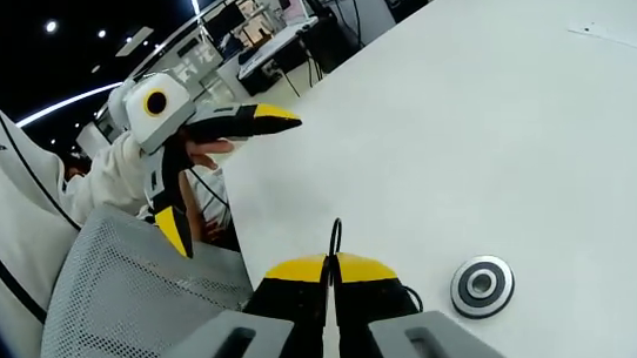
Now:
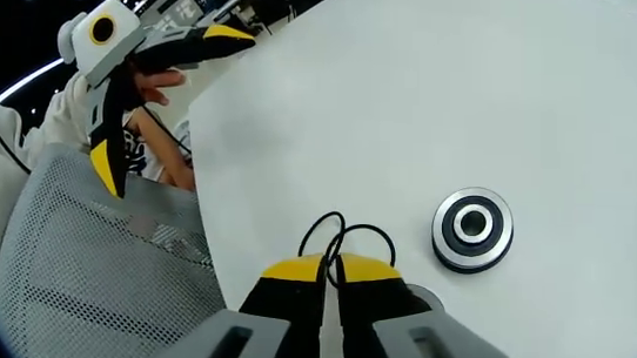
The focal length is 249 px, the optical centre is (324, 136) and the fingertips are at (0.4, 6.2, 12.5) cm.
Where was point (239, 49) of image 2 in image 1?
[286, 128]
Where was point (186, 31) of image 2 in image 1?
[235, 107]
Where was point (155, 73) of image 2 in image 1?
[207, 142]
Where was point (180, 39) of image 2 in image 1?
[231, 115]
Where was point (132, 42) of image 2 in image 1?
[183, 115]
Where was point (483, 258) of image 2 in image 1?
[490, 307]
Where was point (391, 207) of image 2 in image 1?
[416, 261]
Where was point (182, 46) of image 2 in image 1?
[234, 122]
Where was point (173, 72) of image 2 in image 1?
[223, 142]
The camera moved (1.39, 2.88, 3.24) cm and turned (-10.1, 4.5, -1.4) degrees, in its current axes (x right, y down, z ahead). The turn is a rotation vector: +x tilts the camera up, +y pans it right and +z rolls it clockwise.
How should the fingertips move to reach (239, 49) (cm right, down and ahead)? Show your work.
In image 1: (286, 128)
Lens distortion: too large to triangulate
Depth by eye ~ 19.5 cm
Right of the camera ~ -7.3 cm
Down from the camera ~ -7.4 cm
Offset = (right, down, depth) - fingertips = (-7.3, -7.4, 19.5) - (0.4, 6.2, 12.5) = (-7.7, -13.6, 7.0) cm
Between the fingers? no
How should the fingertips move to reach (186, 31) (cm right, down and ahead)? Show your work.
In image 1: (235, 107)
Lens distortion: too large to triangulate
Depth by eye ~ 19.2 cm
Right of the camera ~ -13.0 cm
Down from the camera ~ -9.9 cm
Offset = (right, down, depth) - fingertips = (-13.0, -9.9, 19.2) - (0.4, 6.2, 12.5) = (-13.4, -16.1, 6.7) cm
Between the fingers? no
